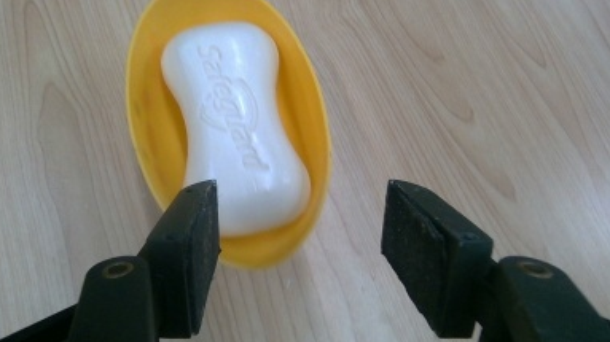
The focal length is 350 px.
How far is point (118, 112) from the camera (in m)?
0.189
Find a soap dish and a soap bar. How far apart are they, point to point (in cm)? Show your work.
Soap dish: pixel (145, 102), depth ≈ 14.4 cm
Soap bar: pixel (231, 110), depth ≈ 13.1 cm
Offset across the image ≈ 3.8 cm
Depth offset = 14.4 − 13.1 = 1.3 cm
Total distance = √(offset across the image² + depth offset²) = √(3.8² + 1.3²) = 4.0 cm
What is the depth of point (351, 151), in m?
0.191
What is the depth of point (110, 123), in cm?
18.7
